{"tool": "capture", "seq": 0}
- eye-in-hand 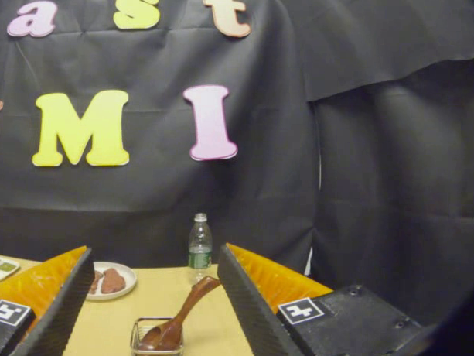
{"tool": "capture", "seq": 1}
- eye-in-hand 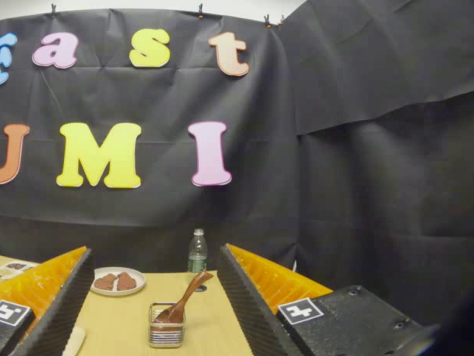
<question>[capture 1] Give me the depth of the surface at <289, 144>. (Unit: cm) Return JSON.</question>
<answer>{"value_cm": 115.0}</answer>
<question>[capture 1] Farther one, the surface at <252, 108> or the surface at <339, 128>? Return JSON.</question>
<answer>{"value": "surface at <252, 108>"}</answer>
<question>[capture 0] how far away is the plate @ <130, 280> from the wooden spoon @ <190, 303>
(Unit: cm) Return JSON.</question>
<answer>{"value_cm": 35.2}</answer>
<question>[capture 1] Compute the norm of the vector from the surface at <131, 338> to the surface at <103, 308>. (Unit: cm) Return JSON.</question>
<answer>{"value_cm": 16.3}</answer>
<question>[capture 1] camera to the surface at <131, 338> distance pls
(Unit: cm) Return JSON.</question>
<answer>{"value_cm": 41.4}</answer>
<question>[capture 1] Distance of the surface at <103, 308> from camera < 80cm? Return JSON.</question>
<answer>{"value": true}</answer>
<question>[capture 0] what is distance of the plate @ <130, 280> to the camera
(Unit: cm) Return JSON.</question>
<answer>{"value_cm": 57.4}</answer>
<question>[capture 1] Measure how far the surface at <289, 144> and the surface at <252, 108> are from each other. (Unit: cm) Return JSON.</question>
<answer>{"value_cm": 25.9}</answer>
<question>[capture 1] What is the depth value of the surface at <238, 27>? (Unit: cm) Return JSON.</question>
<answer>{"value_cm": 117.3}</answer>
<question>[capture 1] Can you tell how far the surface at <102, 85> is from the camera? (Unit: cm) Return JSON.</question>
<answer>{"value_cm": 90.5}</answer>
